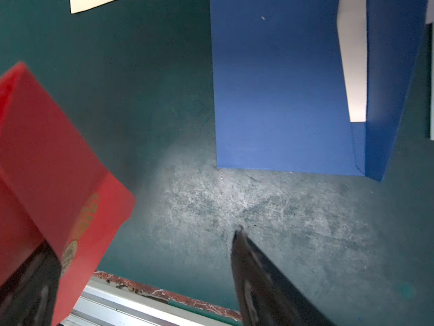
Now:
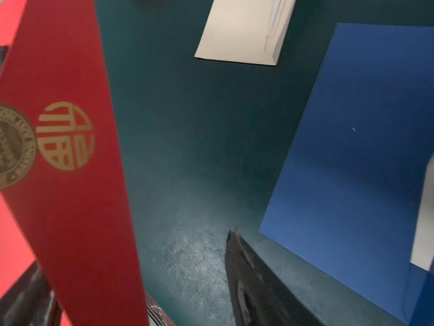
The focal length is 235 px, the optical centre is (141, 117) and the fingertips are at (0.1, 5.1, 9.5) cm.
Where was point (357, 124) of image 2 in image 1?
[264, 11]
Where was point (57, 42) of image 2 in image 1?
out of view
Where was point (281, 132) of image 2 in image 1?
[197, 55]
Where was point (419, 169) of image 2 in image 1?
[331, 30]
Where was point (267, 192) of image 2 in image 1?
[210, 125]
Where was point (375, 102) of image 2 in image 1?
out of view
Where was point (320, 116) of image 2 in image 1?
[227, 17]
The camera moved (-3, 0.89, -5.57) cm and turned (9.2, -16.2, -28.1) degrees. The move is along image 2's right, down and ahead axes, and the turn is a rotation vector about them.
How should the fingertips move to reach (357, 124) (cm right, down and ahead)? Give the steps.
In image 1: (264, 11)
Lens distortion: small, but non-square pixels can throw off triangulation
Depth ≈ 21.5 cm
Right of the camera = (x - centre x) · depth / focal length = (357 - 141) · 21.5 / 235 = 19.8 cm
Down from the camera = (y - centre y) · depth / focal length = (124 - 117) · 21.5 / 235 = 0.6 cm
From the fingertips = (right, down, depth) - fingertips = (19.8, 0.6, 21.5) - (0.1, 5.1, 9.5) = (19.7, -4.5, 12.0) cm
Between the fingers? no
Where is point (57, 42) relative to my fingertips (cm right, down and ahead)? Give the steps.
In image 1: out of view, so can't triangulate
Depth ≈ 8.5 cm
Right of the camera ≈ -3.1 cm
Down from the camera ≈ -2.5 cm
From the fingertips = (right, down, depth) - fingertips = (-3.1, -2.5, 8.5) - (0.1, 5.1, 9.5) = (-3.2, -7.6, -1.0) cm
Between the fingers? no
